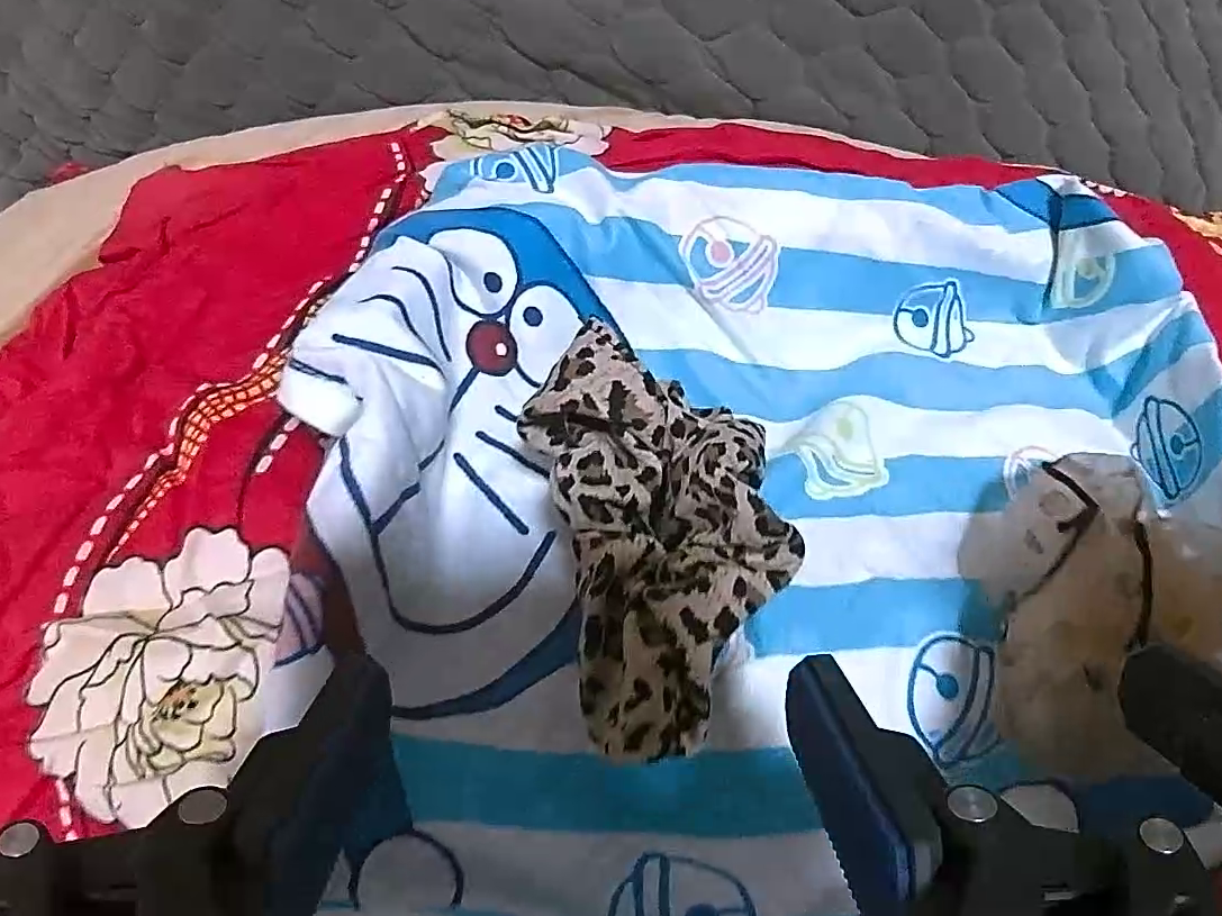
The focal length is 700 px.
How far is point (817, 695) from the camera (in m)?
0.103
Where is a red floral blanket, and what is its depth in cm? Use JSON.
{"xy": [44, 478], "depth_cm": 19.4}
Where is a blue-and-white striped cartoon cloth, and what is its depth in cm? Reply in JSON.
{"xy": [831, 365], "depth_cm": 23.1}
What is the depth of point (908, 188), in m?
0.223
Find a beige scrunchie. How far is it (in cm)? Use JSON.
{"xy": [1089, 590], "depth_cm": 13.7}
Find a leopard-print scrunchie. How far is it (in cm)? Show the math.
Pixel: (662, 545)
Endpoints: (573, 551), (771, 506)
Size in the image = √((771 − 573)² + (551 − 506)²) = 203 px
True size ≈ 4.6 cm
Distance = focal length × true size / size in the image = 700 × 4.6 / 203 = 15.9 cm
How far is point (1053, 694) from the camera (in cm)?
13.9
